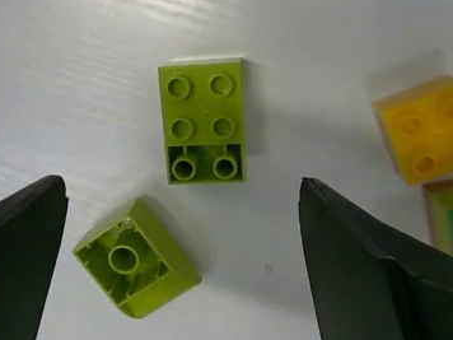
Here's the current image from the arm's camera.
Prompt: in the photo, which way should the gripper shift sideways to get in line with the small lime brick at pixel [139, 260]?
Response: left

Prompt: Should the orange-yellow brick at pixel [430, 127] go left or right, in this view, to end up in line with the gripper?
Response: left

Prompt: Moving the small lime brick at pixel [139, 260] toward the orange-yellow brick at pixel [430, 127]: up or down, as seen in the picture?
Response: up

